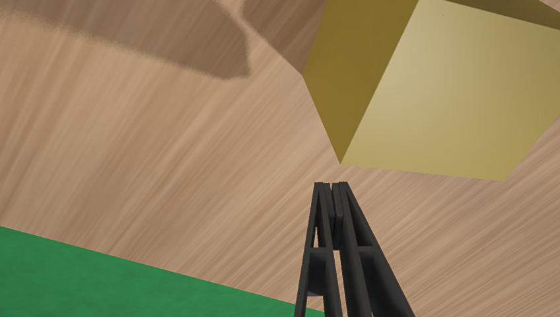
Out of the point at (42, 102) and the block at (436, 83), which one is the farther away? the point at (42, 102)
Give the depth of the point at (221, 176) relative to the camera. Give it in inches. 7.7 in
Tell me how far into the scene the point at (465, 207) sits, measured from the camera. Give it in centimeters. 24.7 cm
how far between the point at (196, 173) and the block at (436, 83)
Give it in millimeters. 117 mm
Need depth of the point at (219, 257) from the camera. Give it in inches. 9.3 in
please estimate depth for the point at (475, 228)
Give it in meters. 0.264 m
